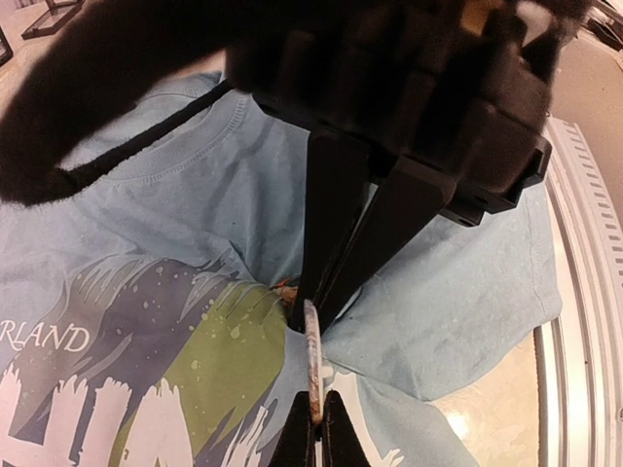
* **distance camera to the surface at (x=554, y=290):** 7.5 inches
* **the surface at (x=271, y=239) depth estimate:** 7.3 inches
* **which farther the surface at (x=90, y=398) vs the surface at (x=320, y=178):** The surface at (x=90, y=398)
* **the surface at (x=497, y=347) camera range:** 6.8 inches
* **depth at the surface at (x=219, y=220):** 7.5 inches
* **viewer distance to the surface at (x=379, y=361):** 6.4 inches
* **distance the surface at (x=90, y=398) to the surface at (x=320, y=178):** 6.4 inches
